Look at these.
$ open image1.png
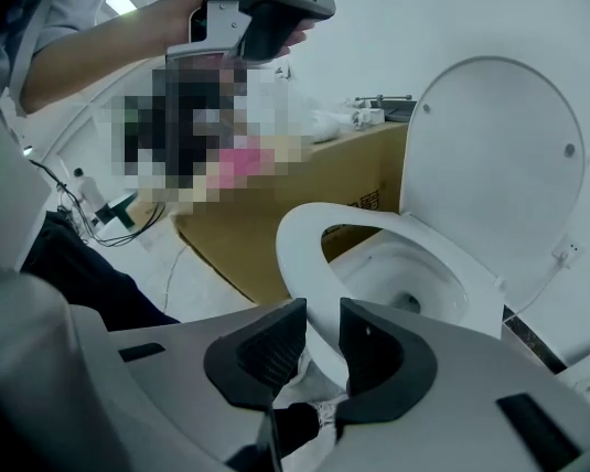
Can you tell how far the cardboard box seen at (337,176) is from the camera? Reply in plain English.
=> The distance from the camera to the cardboard box seen at (337,176) is 41.3 centimetres.
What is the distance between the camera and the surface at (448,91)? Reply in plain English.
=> The z-distance from the camera to the surface at (448,91) is 15.2 centimetres.
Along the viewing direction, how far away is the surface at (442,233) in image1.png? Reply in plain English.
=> The surface at (442,233) in image1.png sits 30.6 centimetres from the camera.
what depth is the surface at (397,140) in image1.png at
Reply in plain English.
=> The camera's distance to the surface at (397,140) in image1.png comes out to 38.9 centimetres.
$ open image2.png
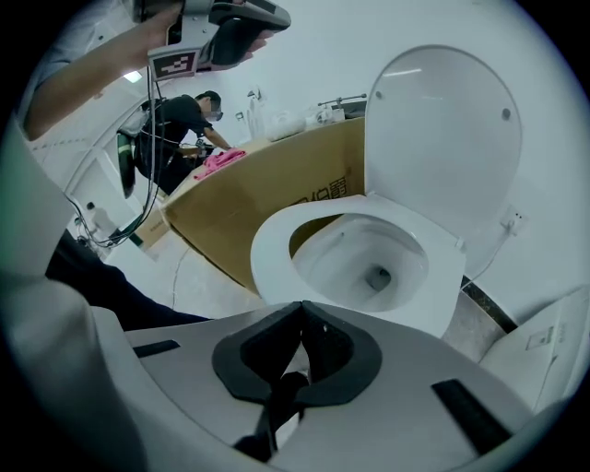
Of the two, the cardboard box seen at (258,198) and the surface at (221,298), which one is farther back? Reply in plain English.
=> From the camera's viewpoint, the farther of the cardboard box seen at (258,198) and the surface at (221,298) is the surface at (221,298).
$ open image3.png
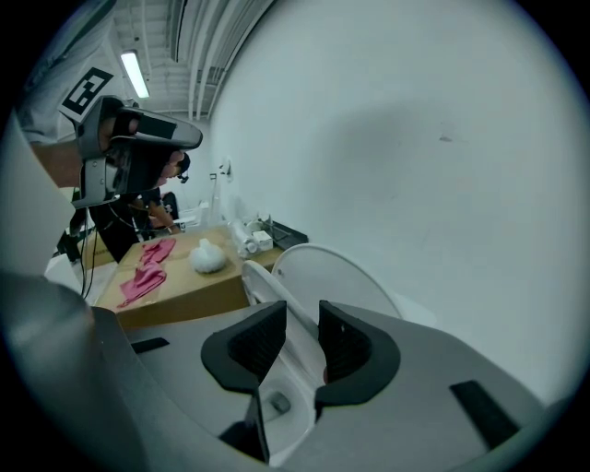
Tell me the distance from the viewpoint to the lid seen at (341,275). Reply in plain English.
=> Relative to the camera, the lid seen at (341,275) sits at a depth of 16.2 centimetres.
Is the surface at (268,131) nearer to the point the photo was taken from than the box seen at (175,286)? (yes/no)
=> No.
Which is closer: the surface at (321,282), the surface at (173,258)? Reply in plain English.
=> The surface at (321,282) and the surface at (173,258) differ in depth, and the closer of them is the surface at (321,282).
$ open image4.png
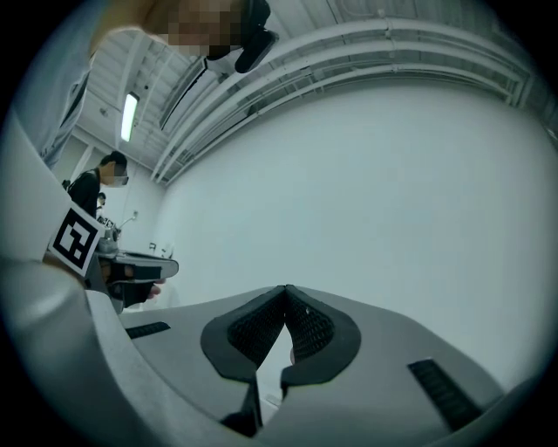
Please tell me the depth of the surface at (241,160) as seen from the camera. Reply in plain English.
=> From the viewpoint of this photo, the surface at (241,160) is 104.3 centimetres away.
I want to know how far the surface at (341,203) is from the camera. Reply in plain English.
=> The depth of the surface at (341,203) is 51.4 centimetres.
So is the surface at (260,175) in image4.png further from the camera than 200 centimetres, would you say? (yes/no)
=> No.
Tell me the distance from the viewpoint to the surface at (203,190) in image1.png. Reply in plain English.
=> From where the picture was taken, the surface at (203,190) in image1.png is about 35.7 centimetres away.
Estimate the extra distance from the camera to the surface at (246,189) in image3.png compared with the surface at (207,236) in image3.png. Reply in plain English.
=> How much farther the surface at (246,189) in image3.png is than the surface at (207,236) in image3.png from the camera: 34.0 centimetres.
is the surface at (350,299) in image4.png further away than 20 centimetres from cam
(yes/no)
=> Yes.
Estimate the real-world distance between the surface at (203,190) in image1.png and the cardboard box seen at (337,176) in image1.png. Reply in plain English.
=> Measured in 3D, the distance from the surface at (203,190) in image1.png to the cardboard box seen at (337,176) in image1.png is 33.1 centimetres.
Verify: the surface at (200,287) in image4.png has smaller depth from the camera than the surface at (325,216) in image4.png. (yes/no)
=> No.
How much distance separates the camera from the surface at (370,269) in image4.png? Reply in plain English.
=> The camera sees the surface at (370,269) in image4.png at a depth of 38.5 centimetres.
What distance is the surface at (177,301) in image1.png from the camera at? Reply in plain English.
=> The surface at (177,301) in image1.png sits 102.2 centimetres from the camera.
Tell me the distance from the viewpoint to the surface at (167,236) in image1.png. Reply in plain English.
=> The estimated depth of the surface at (167,236) in image1.png from the camera is 169.9 centimetres.
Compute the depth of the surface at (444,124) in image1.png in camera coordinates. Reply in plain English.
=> Measured from the camera, the surface at (444,124) in image1.png is 19.6 centimetres away.
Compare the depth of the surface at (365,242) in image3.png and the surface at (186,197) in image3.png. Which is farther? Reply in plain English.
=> Of the surface at (365,242) in image3.png and the surface at (186,197) in image3.png, the more distant from the viewpoint is the surface at (186,197) in image3.png.
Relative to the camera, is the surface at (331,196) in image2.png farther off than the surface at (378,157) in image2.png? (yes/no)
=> Yes.
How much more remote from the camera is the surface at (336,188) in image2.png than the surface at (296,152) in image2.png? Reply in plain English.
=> Relative to the camera, the surface at (336,188) in image2.png is deeper than the surface at (296,152) in image2.png by 13.7 centimetres.
